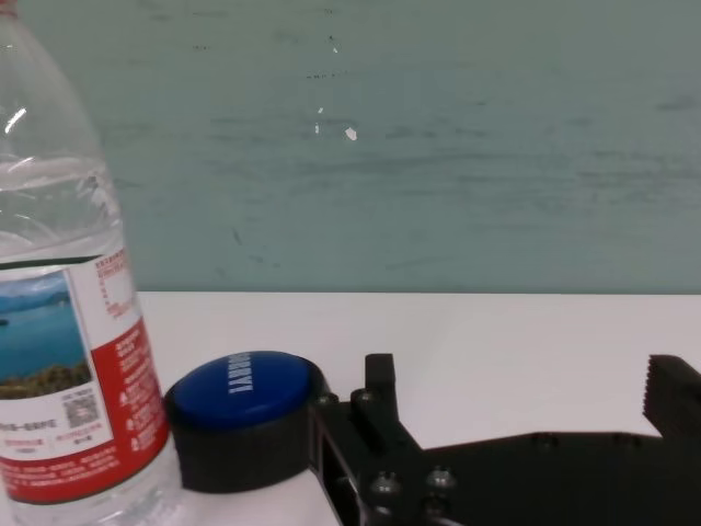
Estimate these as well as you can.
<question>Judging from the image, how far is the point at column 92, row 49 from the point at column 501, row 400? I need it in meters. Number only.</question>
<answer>0.407</answer>
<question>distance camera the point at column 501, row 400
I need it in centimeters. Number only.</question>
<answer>34.9</answer>
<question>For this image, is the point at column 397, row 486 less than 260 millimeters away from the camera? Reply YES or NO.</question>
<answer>YES</answer>
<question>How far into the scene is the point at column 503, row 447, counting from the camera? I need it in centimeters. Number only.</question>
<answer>11.8</answer>
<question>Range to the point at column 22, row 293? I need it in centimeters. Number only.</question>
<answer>21.4</answer>
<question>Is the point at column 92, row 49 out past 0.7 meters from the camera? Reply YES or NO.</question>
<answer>NO</answer>
